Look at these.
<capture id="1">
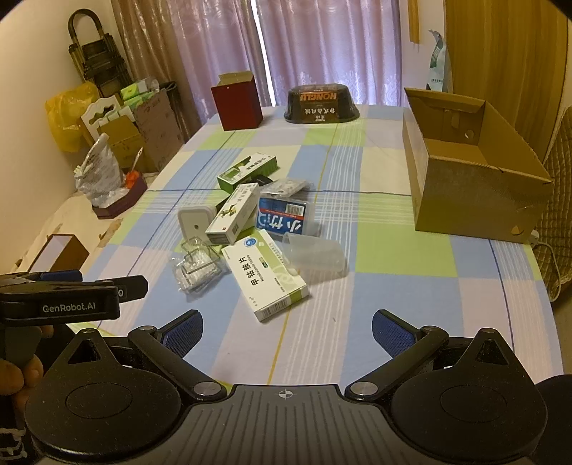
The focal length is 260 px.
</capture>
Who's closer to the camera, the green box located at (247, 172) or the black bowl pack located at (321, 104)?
the green box
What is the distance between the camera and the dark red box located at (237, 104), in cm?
63.8 centimeters
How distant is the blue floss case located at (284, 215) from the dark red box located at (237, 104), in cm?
45.0 centimeters
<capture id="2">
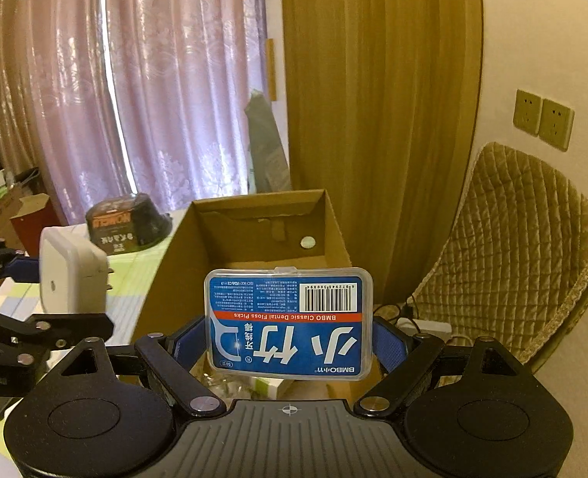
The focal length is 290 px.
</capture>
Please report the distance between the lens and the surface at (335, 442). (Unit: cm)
4.4 centimeters
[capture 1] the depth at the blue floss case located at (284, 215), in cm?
37.2 centimeters
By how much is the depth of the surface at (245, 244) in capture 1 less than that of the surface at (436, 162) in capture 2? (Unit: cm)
30.9 centimeters
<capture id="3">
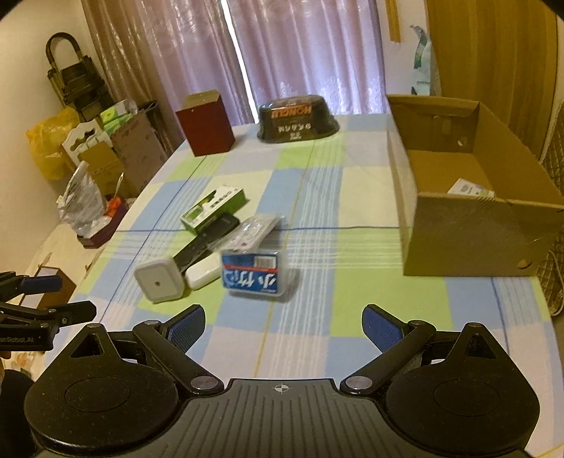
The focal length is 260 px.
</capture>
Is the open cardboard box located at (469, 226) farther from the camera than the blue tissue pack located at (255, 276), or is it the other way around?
the blue tissue pack
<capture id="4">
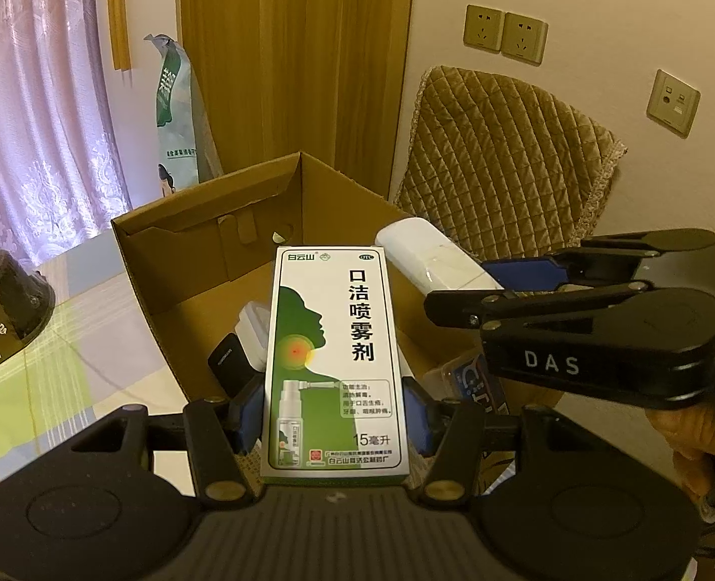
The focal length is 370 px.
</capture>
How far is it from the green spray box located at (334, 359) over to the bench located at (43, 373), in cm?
35.2 centimeters
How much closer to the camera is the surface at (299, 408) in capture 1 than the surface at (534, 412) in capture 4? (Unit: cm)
4.0 centimeters
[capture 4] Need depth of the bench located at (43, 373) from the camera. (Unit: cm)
28.3 centimeters
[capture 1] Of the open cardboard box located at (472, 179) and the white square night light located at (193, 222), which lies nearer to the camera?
the open cardboard box
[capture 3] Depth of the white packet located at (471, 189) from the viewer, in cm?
32.1 centimeters
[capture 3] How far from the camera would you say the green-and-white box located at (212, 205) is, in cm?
44.3 centimeters
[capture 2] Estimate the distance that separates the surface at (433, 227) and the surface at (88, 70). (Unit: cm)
167.8 centimeters
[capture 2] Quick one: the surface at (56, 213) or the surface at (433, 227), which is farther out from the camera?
the surface at (433, 227)
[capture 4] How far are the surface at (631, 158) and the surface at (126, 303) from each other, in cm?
77.6 centimeters
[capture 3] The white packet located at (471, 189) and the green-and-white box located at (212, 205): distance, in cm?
42.7 centimeters
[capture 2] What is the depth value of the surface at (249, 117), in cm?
38.0 centimeters
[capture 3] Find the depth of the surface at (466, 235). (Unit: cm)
23.2 centimeters
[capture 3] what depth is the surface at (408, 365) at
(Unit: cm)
6.7 centimeters
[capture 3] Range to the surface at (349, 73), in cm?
121.4 centimeters
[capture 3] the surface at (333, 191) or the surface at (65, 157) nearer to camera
the surface at (333, 191)
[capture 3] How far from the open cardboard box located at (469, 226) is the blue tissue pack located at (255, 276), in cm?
24.8 centimeters
